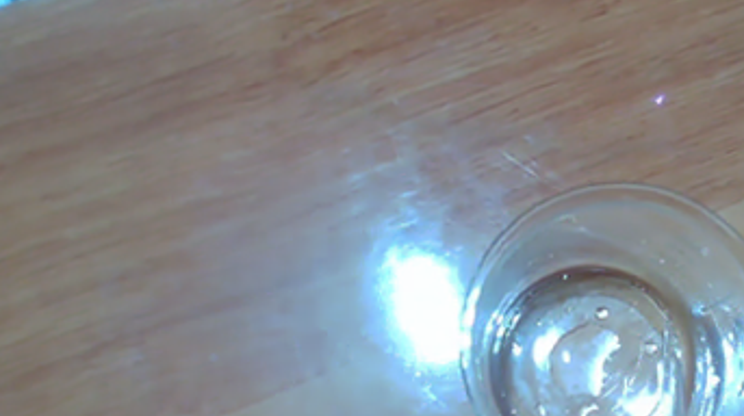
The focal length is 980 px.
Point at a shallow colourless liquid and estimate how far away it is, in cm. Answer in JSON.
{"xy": [604, 352], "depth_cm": 33.7}
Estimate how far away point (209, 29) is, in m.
0.349
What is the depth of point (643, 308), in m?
0.340
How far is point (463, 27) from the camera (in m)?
0.351
